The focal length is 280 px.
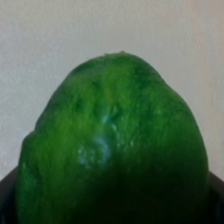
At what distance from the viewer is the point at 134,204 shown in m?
0.077

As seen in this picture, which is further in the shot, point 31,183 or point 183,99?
point 183,99

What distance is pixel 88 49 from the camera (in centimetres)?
23.4

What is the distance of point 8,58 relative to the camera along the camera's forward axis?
236 mm

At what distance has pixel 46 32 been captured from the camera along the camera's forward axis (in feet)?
0.758

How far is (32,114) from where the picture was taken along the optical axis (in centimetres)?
24.7

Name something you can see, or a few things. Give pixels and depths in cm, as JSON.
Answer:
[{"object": "dimpled green fruit", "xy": [111, 140], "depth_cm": 7.6}]

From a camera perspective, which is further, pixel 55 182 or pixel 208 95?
pixel 208 95

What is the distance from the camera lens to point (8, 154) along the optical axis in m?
0.255

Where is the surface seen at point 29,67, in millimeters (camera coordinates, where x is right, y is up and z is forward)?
(-70, 38, 238)

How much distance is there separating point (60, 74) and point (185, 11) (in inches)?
4.41

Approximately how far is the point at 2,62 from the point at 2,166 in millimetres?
95

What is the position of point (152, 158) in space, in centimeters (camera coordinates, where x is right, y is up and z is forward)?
(1.1, -1.3, 7.8)

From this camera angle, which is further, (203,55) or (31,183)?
(203,55)

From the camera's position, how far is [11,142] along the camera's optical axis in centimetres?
25.3

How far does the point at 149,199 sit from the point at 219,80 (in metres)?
0.186

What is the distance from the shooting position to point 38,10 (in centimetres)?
22.8

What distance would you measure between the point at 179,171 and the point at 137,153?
0.047 feet
